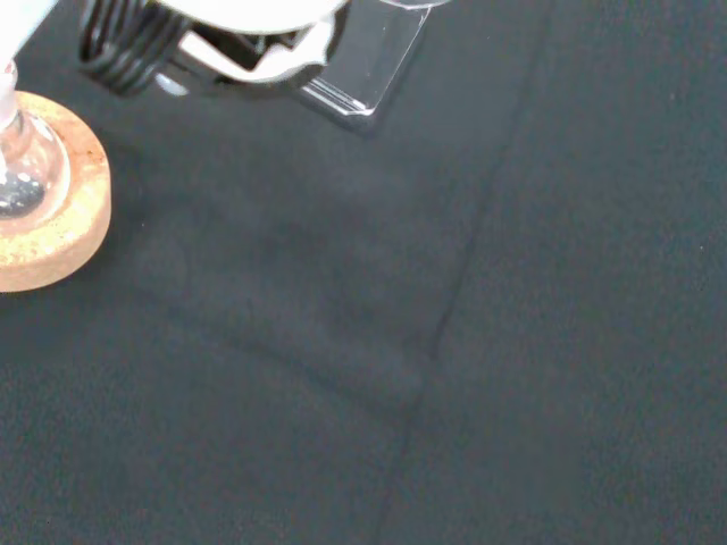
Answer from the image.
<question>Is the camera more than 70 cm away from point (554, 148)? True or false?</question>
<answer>False.</answer>
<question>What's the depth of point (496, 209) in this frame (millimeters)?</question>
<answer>Approximately 381 mm.</answer>
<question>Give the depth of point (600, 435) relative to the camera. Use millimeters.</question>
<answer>The depth is 350 mm.</answer>
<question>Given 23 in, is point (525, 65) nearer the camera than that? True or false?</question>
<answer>True.</answer>
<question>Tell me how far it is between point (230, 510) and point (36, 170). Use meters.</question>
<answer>About 0.151 m apart.</answer>
